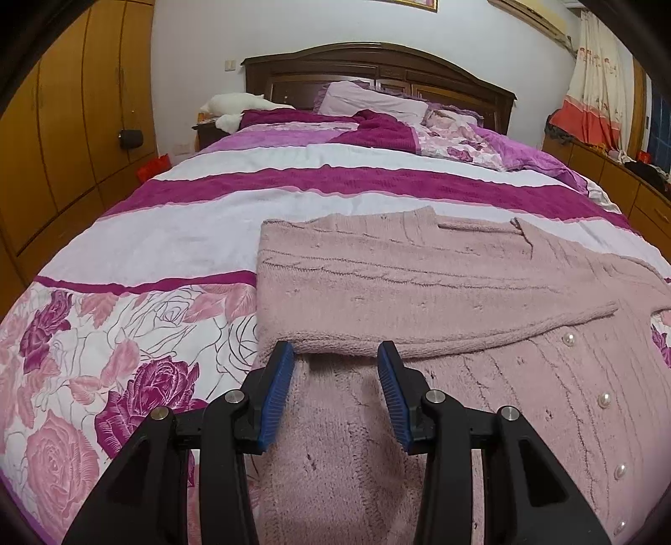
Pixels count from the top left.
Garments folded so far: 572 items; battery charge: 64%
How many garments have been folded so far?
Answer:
572 items
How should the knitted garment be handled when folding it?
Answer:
Grip gently, avoid snagging the knit
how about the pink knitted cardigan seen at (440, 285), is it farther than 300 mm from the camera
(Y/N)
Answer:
N.
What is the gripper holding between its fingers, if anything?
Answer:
Nothing clearly held
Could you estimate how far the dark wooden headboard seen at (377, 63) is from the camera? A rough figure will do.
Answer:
~1313 mm.
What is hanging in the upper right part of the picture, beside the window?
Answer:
A curtain
